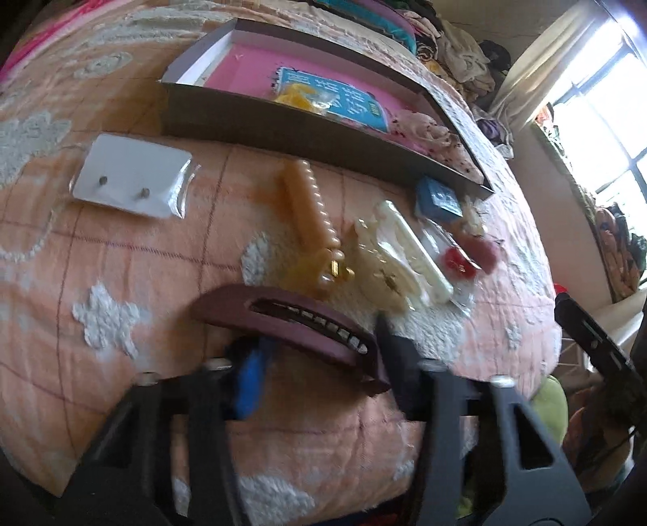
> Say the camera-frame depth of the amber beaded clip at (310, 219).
about 5.0 in
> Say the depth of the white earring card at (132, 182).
about 3.7 in
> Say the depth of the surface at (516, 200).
about 14.7 in
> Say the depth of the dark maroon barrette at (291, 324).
about 3.7 in
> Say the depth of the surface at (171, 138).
about 4.8 in
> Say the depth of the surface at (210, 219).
about 4.6 in
